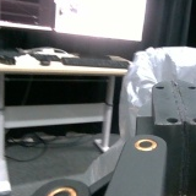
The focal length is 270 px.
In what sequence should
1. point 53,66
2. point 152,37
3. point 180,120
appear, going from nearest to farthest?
point 180,120
point 53,66
point 152,37

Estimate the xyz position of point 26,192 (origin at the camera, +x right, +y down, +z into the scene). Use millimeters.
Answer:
(-403, 550, 1661)

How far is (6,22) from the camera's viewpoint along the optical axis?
168.2cm

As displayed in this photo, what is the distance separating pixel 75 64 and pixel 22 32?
0.545m

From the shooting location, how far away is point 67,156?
206.9 cm

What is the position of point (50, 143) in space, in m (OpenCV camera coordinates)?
(-0.358, 0.361, 2.222)

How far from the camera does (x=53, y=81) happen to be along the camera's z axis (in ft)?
6.673

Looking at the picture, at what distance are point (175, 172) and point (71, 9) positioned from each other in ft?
5.942

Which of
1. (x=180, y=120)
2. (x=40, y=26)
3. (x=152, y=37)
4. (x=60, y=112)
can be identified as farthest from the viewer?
(x=152, y=37)

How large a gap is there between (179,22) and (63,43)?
1.068m

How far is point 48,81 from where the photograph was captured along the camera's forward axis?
79.67 inches

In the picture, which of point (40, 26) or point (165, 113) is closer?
point (165, 113)

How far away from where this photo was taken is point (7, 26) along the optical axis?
1689 millimetres

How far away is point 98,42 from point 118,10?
360mm

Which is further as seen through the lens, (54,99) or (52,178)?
(54,99)

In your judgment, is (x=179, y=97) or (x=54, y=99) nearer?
(x=179, y=97)

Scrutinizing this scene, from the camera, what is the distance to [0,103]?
177.1 centimetres

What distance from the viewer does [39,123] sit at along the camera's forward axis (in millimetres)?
1949

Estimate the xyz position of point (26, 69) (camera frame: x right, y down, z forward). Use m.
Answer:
(-0.346, -0.145, 1.402)

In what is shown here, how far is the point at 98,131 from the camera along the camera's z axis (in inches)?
94.11

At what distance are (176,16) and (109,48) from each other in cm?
70.7

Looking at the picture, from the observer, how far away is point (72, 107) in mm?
2008

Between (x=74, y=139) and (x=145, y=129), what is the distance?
7.422 feet
